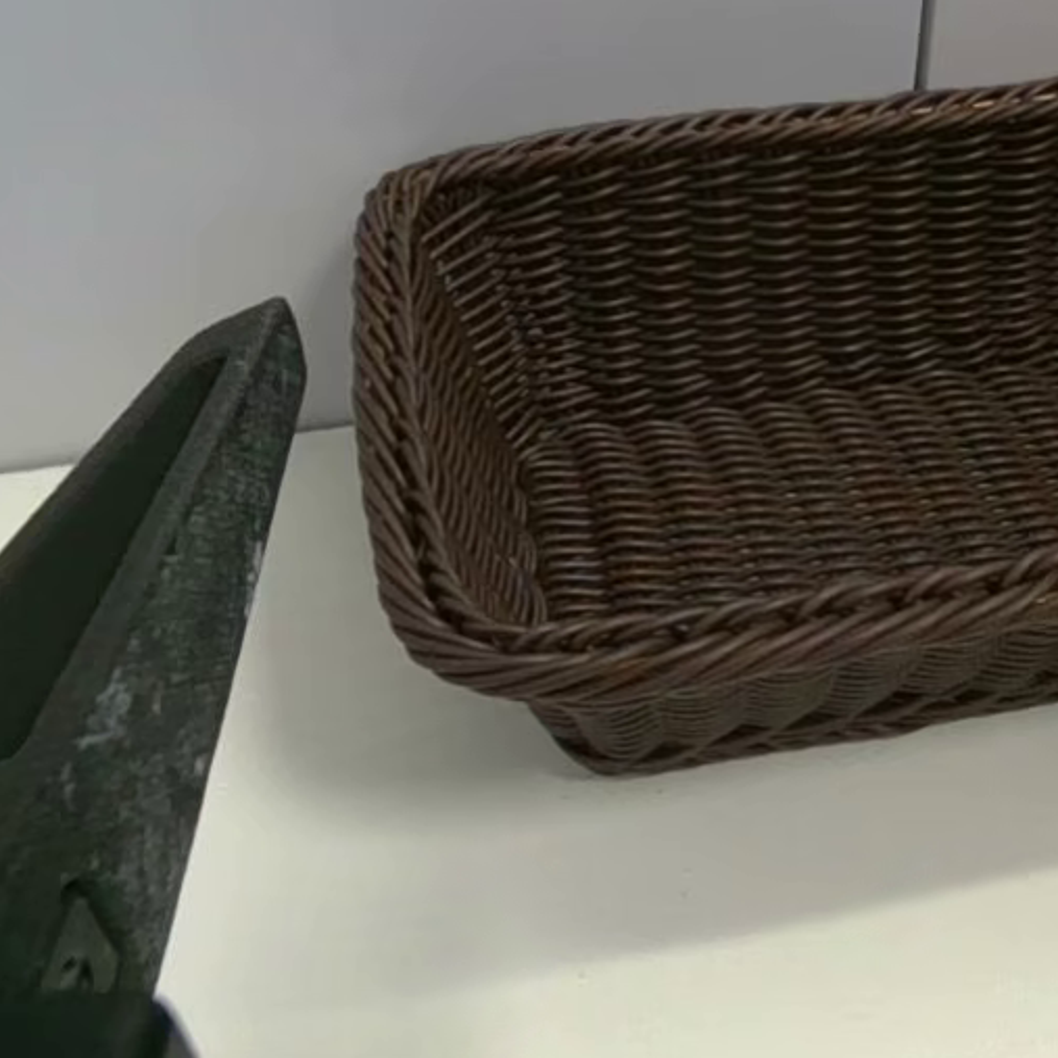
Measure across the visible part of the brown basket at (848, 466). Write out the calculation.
Physical size ≈ 18.9 cm
Edges: (925, 94), (1019, 705)
Size in the image = √((1019 − 925)² + (705 − 94)²) = 618 px
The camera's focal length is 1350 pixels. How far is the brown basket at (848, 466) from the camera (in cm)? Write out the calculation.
Distance = focal length × physical size ÷ size in the image = 1350 × 18.9 ÷ 618 = 41.3 cm
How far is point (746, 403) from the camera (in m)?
0.47
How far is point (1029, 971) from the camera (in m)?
0.33
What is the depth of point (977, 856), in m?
0.35
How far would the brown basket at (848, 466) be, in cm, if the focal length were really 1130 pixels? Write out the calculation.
Distance = focal length × physical size ÷ size in the image = 1130 × 18.9 ÷ 618 = 34.6 cm
